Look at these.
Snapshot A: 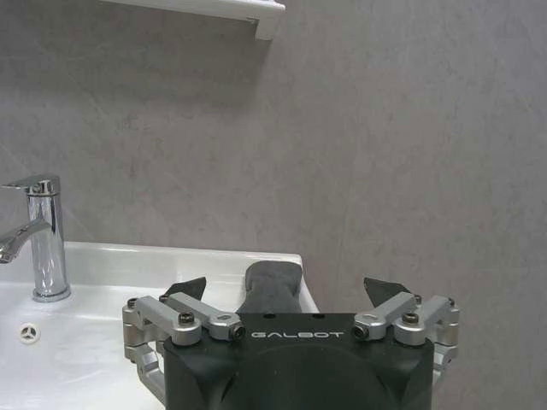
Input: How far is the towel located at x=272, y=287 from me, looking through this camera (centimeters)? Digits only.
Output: 47.6
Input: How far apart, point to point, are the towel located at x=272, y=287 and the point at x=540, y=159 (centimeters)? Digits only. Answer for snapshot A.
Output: 55.9
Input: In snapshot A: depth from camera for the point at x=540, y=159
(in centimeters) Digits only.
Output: 61.2
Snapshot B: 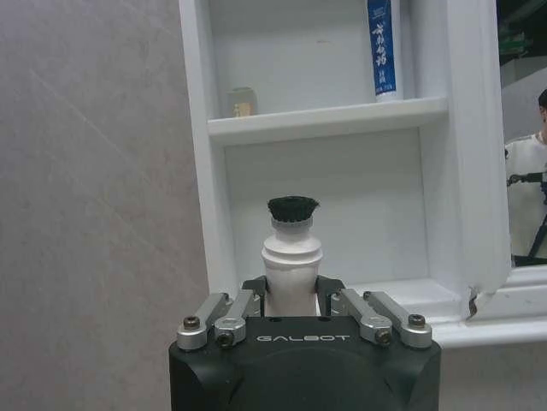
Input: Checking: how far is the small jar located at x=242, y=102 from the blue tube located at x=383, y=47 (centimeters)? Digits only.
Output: 18.7
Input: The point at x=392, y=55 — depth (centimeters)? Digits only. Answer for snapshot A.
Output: 55.4
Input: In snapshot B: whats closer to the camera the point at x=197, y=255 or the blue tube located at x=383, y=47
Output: blue tube located at x=383, y=47
